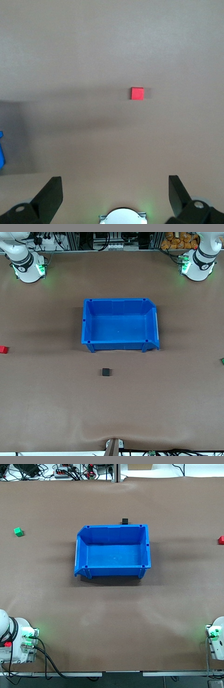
In the gripper's forward direction, the gap from the tips to the red cube near (137,92) measures 39.5cm.
The side of the gripper that the red cube near (137,92) is on is the right.
